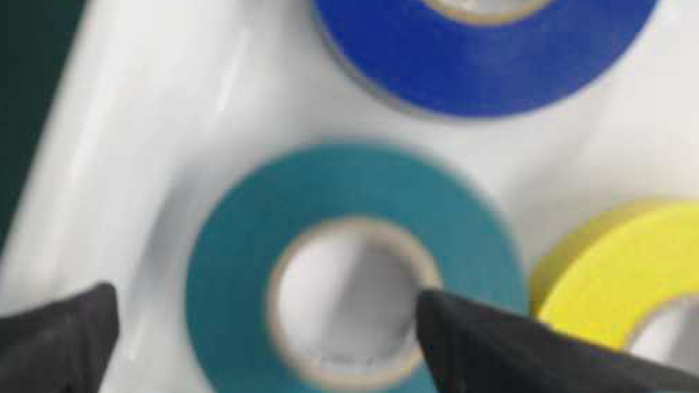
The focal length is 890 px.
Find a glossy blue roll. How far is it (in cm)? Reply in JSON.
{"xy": [485, 32], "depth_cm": 17.9}
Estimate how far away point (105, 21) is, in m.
0.162
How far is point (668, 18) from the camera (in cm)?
19.5
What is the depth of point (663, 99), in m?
0.197
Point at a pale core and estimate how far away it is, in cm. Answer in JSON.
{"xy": [354, 305], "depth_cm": 20.4}
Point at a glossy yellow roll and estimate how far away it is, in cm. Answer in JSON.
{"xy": [620, 272], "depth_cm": 18.2}
